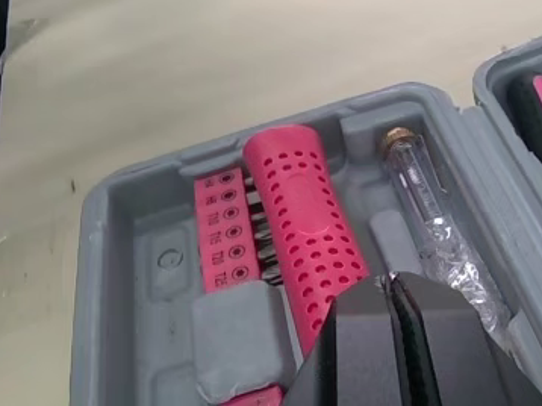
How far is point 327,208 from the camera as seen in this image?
0.163m

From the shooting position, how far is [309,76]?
0.243 meters

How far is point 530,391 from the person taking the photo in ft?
0.211

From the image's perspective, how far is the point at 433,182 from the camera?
17.3cm

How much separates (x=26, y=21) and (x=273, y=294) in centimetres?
25.4

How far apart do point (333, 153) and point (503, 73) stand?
60 mm

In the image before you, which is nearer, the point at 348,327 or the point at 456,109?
the point at 348,327

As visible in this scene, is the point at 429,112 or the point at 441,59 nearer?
the point at 429,112

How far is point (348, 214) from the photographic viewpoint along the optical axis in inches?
7.12

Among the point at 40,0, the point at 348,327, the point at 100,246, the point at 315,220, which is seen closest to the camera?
the point at 348,327

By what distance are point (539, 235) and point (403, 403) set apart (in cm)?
9.9

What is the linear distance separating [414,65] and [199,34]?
10.7 cm

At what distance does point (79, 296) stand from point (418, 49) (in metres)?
0.156

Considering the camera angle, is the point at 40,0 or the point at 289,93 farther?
the point at 40,0

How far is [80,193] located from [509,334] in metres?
0.165

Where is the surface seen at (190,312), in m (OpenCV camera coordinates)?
(-0.023, 0.032, 0.172)

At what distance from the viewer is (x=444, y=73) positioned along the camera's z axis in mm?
223

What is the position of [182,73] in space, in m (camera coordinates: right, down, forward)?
(-0.038, -0.055, 0.268)

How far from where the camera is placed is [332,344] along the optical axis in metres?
0.072

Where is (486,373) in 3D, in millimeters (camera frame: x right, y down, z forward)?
(25, 19, 65)

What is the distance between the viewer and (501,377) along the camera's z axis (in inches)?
2.59

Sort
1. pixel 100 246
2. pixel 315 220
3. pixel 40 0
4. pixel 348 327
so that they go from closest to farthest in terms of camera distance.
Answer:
1. pixel 348 327
2. pixel 315 220
3. pixel 100 246
4. pixel 40 0

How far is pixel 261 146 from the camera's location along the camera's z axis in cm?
18.3
